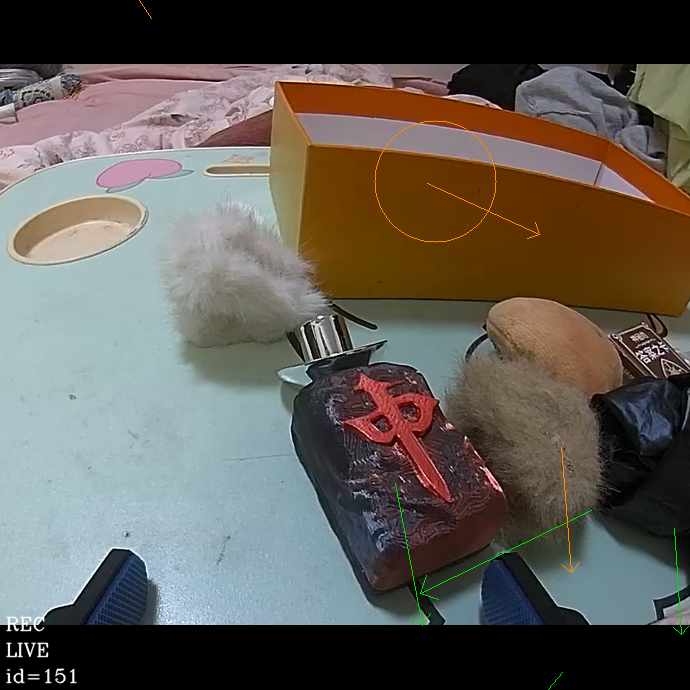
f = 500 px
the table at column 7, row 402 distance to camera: 14.6 cm.
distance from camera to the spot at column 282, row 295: 16.1 cm.
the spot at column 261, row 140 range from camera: 37.1 cm.
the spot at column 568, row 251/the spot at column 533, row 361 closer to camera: The spot at column 533, row 361.
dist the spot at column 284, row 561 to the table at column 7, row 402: 11.3 cm.
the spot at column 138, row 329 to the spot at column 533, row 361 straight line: 14.4 cm.
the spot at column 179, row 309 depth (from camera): 15.8 cm.
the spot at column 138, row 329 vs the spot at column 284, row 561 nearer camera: The spot at column 284, row 561.
